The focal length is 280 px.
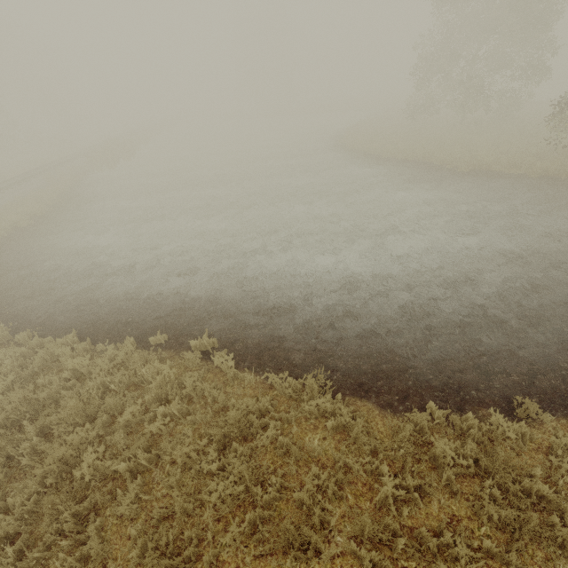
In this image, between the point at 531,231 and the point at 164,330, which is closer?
the point at 164,330

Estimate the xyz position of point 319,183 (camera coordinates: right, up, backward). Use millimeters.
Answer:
(2132, 5974, -16844)

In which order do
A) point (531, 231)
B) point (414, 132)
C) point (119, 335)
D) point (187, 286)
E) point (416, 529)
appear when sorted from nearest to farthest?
point (416, 529) < point (119, 335) < point (187, 286) < point (531, 231) < point (414, 132)

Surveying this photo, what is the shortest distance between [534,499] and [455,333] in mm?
3288

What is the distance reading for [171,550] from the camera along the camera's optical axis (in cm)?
372

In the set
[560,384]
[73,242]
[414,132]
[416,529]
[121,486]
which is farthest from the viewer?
[414,132]

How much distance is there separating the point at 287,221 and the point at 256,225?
1.41 m

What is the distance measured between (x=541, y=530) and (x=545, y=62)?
2727 cm

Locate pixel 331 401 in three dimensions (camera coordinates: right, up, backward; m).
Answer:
(0.86, -2.12, -5.13)

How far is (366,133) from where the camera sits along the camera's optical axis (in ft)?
82.7

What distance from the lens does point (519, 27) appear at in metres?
17.6

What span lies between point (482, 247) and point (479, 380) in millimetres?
5690

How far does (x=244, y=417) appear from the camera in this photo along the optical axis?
4.97 metres

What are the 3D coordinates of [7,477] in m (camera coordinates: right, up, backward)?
(-4.69, -3.29, -4.82)

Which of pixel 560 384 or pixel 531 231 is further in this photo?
pixel 531 231

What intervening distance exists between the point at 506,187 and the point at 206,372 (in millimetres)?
15322

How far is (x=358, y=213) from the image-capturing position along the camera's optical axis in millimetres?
12703

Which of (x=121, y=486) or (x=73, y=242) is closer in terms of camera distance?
(x=121, y=486)
